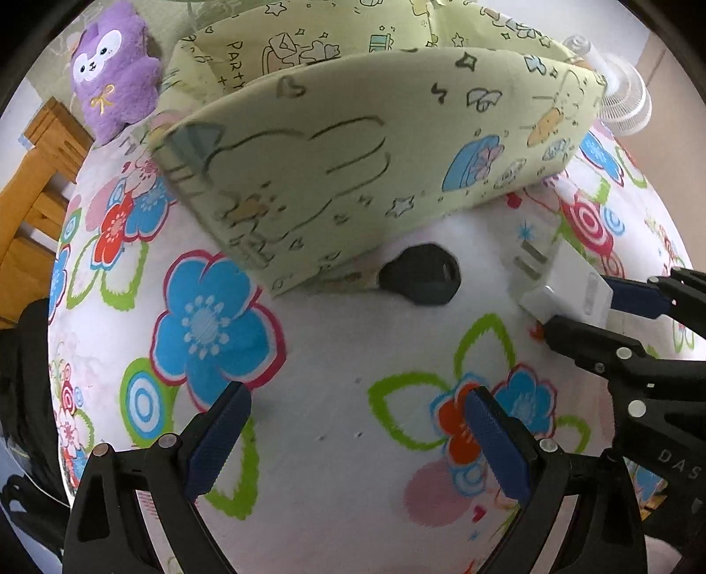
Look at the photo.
Question: Report the depth value at the box at x=353, y=176. Answer in inches. Answer in JSON.
Answer: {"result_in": 2.8}

Question: i need the depth for the point at x=556, y=436
Answer in inches. Answer in JSON.
Answer: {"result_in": 4.0}

Question: Depth reading at the point at x=552, y=213? Answer in inches. Answer in JSON.
Answer: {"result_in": 5.4}

Question: What's the z-distance of the point at x=545, y=298 from the camera? Answer in inches. Answer in JSON.
Answer: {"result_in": 4.0}

Question: Distance of the point at x=292, y=401 from the lens? Answer in inches. Answer in JSON.
Answer: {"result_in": 4.5}

Question: If you stretched a string from the point at x=304, y=521 straight to the box at x=353, y=176, how long would it be? Answer in inches. Answer in JSON.
Answer: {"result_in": 5.7}

